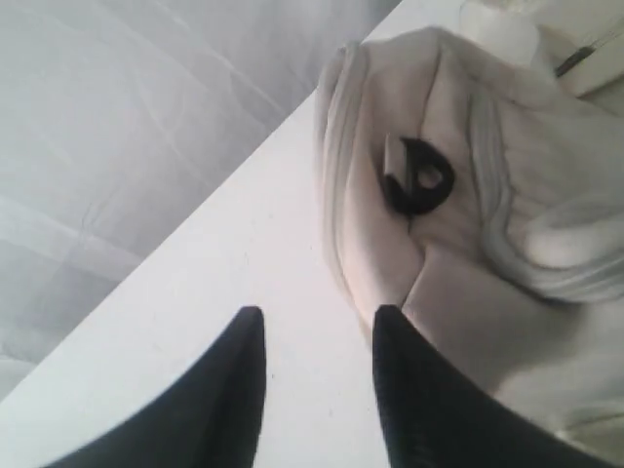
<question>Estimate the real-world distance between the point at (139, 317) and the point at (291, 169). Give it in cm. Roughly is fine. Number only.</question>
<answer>26</answer>
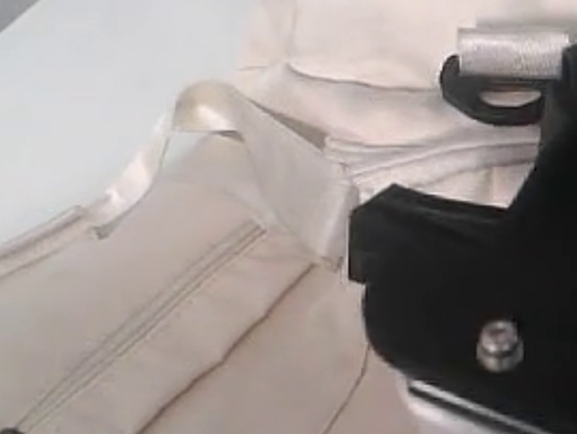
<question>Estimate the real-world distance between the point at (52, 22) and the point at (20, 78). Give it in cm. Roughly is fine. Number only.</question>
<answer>7</answer>
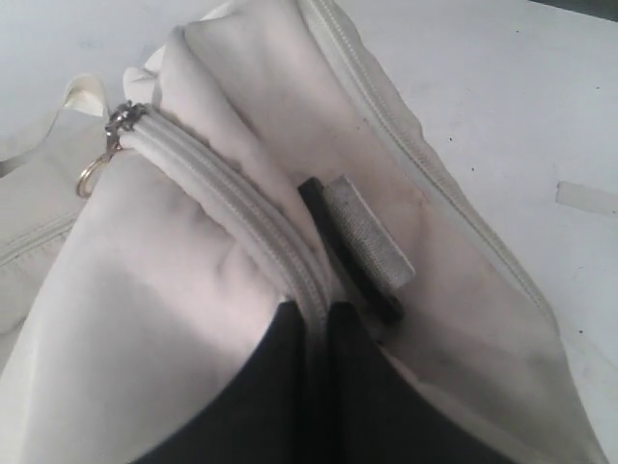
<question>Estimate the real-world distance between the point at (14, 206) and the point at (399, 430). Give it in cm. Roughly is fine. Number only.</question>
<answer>31</answer>
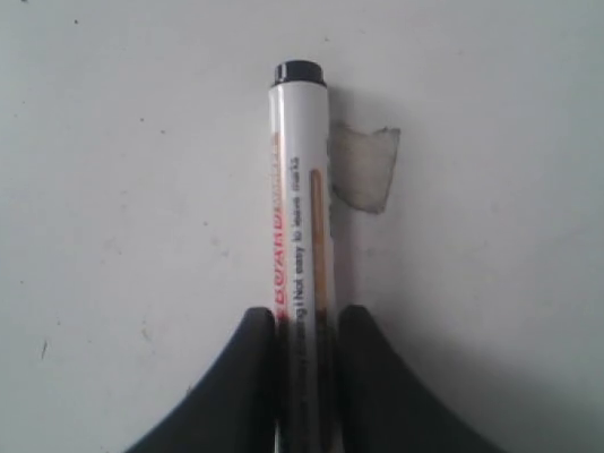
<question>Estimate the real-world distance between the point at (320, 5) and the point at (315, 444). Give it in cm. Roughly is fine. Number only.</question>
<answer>10</answer>
